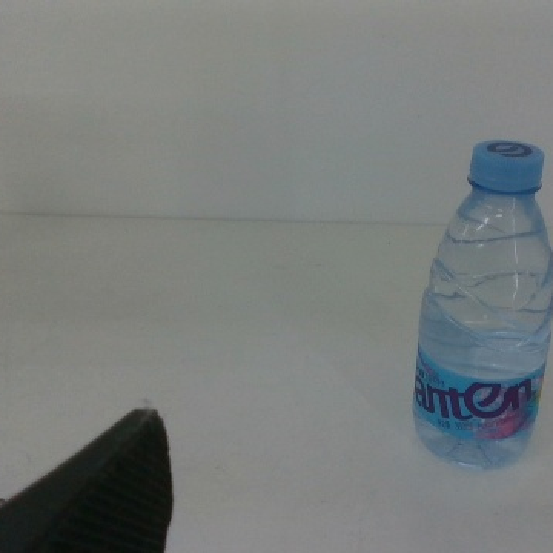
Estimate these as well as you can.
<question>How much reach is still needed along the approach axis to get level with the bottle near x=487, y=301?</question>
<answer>about 20.1 cm</answer>
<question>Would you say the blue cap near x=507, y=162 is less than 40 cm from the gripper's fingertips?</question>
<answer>yes</answer>
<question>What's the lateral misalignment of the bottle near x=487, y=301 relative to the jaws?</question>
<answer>right: 5.9 cm</answer>
